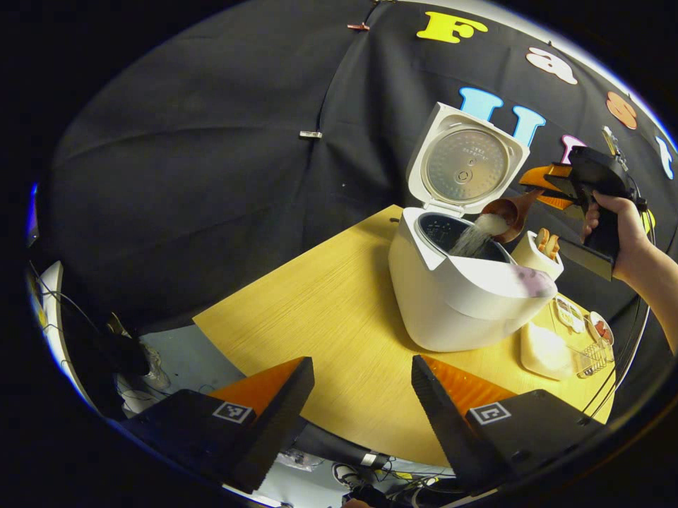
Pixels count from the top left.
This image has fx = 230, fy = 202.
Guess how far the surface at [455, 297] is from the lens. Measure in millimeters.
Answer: ~233 millimeters.
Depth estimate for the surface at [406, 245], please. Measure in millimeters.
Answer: ~376 millimeters.
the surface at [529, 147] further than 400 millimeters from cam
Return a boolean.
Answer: True
